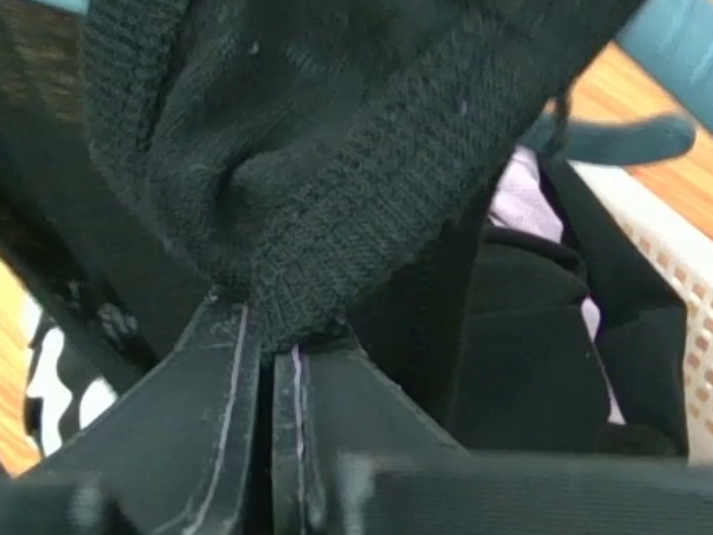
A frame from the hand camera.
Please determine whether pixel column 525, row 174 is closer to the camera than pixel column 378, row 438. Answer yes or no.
No.
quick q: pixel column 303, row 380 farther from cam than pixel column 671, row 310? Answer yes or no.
No.
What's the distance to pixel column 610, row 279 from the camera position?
Approximately 47.0 centimeters.
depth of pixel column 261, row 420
Approximately 9.4 centimeters.
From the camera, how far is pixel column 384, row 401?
Approximately 9.5 centimeters.
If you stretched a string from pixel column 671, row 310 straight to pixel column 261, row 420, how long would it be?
Approximately 40.6 centimeters.
